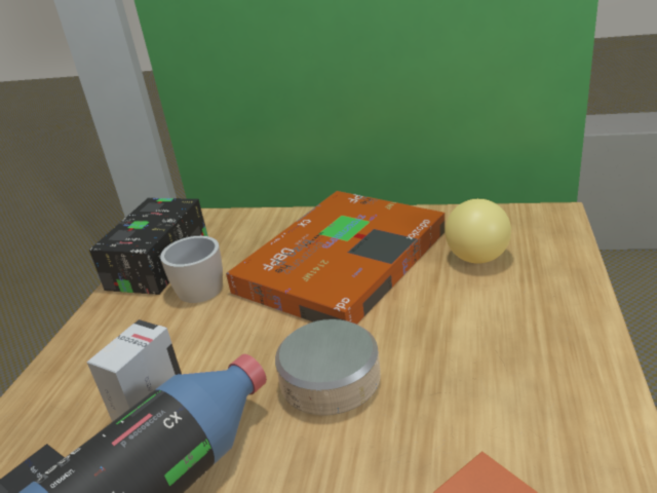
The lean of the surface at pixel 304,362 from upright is 90°.
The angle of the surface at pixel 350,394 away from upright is 0°.
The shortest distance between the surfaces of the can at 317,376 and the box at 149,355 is 3 inches.
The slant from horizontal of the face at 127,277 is 90°.
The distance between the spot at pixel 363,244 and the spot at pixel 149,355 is 10 inches.
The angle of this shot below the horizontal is 31°.
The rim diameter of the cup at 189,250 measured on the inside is 2 inches.
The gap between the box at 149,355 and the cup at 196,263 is 4 inches.
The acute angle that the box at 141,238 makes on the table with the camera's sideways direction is 74°.
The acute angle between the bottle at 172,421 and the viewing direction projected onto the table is 43°.
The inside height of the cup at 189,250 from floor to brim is 2 inches.
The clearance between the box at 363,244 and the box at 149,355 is 5 inches.
